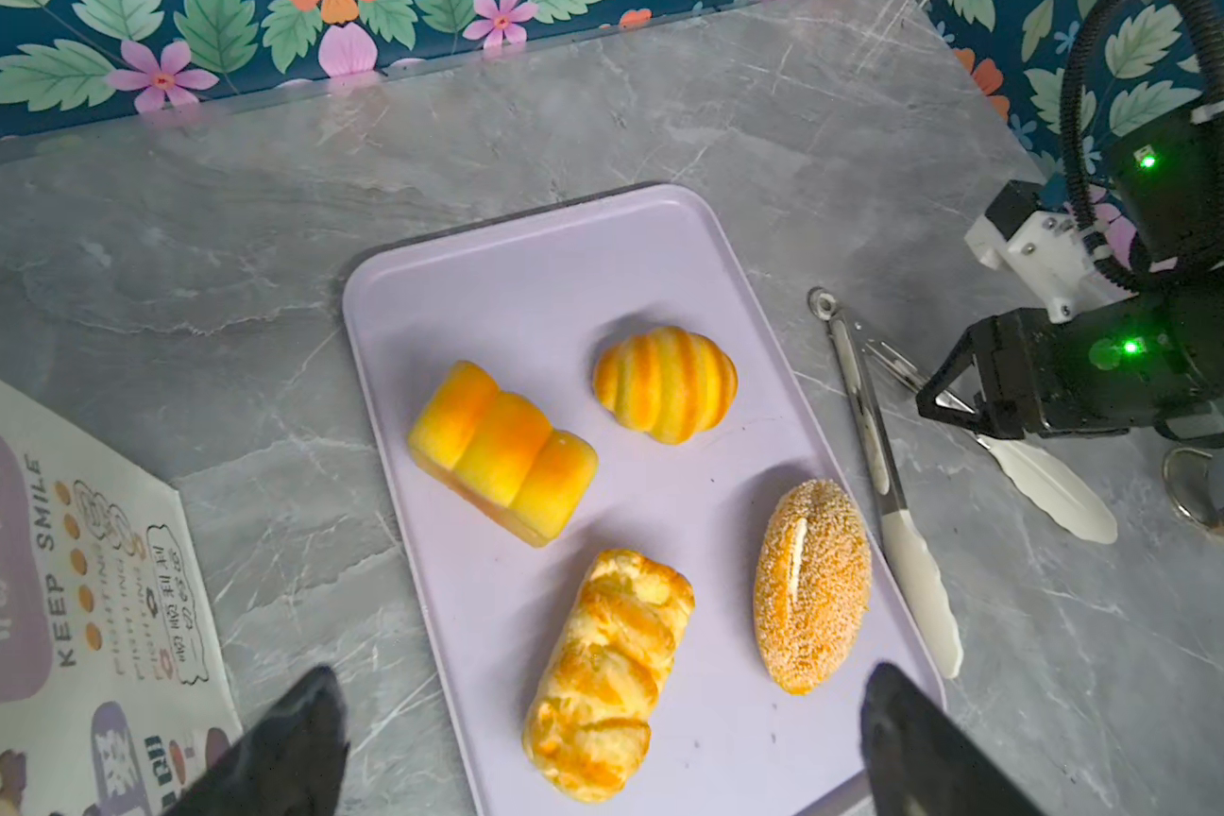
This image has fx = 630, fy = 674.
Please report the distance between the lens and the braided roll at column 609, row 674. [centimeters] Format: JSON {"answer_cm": 31}
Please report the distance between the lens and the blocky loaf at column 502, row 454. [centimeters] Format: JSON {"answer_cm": 31}
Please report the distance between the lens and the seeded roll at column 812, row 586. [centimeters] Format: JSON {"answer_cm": 35}
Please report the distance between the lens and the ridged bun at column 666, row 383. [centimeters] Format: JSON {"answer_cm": 38}
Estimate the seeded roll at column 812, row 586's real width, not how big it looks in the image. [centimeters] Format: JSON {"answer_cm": 6}
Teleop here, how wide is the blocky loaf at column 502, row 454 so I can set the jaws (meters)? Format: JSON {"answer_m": 0.06}
